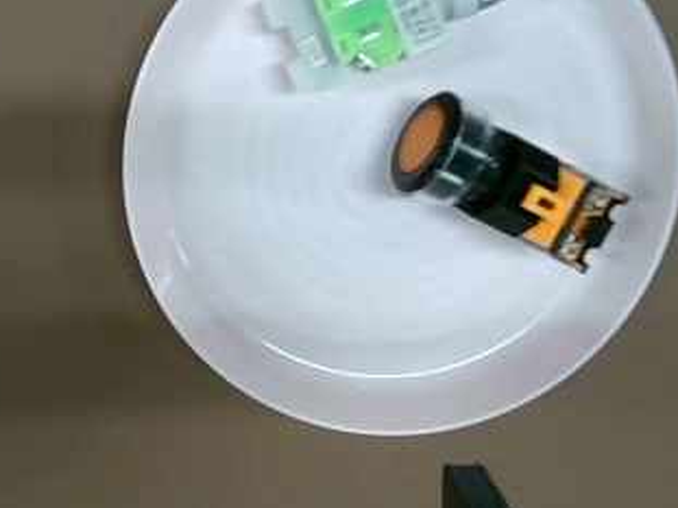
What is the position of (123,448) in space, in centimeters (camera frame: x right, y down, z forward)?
(-7.9, 7.0, 30.7)

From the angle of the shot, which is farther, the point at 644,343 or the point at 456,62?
the point at 644,343

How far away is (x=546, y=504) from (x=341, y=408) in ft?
0.307

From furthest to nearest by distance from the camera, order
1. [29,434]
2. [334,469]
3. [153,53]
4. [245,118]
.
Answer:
[334,469], [29,434], [245,118], [153,53]

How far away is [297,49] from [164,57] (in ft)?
0.139

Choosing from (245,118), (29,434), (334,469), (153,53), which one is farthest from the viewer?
(334,469)

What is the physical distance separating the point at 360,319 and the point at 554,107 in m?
0.099

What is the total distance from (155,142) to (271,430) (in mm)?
115

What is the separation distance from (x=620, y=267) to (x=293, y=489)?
5.58 inches

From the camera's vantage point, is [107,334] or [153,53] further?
[107,334]

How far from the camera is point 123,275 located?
0.953 ft

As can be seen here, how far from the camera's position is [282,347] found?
0.987ft

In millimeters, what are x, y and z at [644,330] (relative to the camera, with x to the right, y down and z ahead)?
(110, 27, 323)

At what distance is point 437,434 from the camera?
12.73 inches

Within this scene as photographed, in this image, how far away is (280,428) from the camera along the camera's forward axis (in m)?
0.314

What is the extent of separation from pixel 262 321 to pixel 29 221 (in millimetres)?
88

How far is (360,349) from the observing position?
30.7 cm

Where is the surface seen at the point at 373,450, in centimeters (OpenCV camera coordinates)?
(1.2, 7.2, 32.1)

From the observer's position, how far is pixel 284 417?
313 mm

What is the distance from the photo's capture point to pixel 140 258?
0.895 ft

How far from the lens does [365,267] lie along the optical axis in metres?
0.300

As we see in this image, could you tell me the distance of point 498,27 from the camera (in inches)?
11.14
